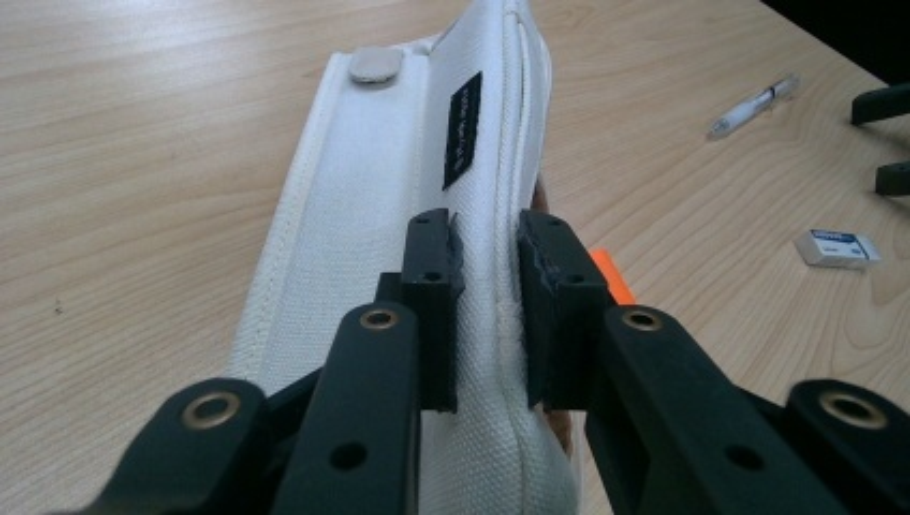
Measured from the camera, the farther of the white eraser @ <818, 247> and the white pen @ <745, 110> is the white pen.
